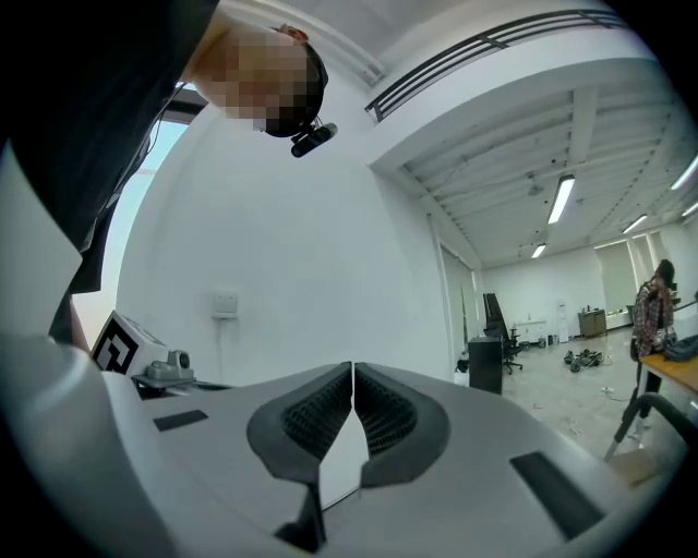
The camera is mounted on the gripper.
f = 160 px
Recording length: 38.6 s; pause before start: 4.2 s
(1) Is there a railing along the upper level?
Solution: Yes, a dark one.
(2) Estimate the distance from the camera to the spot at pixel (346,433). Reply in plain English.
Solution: The distance from the camera to the spot at pixel (346,433) is 62 centimeters.
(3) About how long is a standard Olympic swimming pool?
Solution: An Olympic swimming pool is 50 metres long.
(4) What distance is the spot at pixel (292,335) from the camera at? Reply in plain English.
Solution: The camera depth at the spot at pixel (292,335) is 59 centimeters.
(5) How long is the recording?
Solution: 38.6 s
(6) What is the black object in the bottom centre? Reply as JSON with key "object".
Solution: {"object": "gripper fingers"}
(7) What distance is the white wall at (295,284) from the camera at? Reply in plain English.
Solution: The estimated depth of the white wall at (295,284) from the camera is 63 centimeters.
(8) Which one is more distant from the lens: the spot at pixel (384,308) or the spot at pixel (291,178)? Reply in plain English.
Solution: Between the spot at pixel (384,308) and the spot at pixel (291,178), the more distant from the lens is the spot at pixel (384,308).
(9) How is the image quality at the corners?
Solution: The corners are dark, with strong vignetting from the wide fisheye lens.
